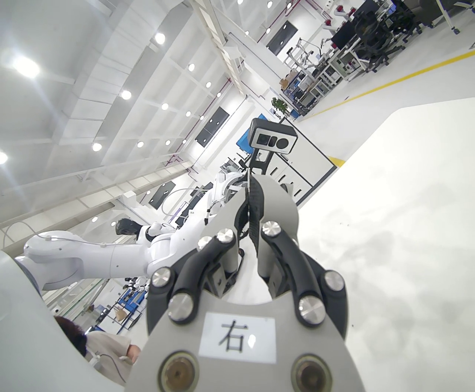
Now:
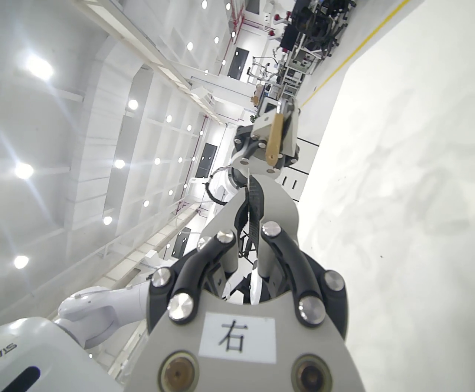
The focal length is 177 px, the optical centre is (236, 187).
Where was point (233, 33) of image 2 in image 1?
[289, 4]
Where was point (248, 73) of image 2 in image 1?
[288, 53]
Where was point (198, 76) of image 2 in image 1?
[237, 35]
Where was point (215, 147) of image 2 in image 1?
[227, 114]
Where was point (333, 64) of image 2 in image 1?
[375, 82]
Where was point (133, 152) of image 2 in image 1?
[143, 88]
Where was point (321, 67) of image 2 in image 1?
[361, 79]
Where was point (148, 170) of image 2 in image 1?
[153, 112]
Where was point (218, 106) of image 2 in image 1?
[245, 74]
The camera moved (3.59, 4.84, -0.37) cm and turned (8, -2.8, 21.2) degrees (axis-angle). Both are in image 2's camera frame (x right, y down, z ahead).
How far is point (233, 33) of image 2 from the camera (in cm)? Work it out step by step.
Same point in image 1: (289, 4)
Lens distortion: too large to triangulate
Estimated depth ~ 603.3 cm
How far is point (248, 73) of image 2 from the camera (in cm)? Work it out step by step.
Same point in image 1: (288, 53)
Lens distortion: too large to triangulate
Estimated depth ~ 598.0 cm
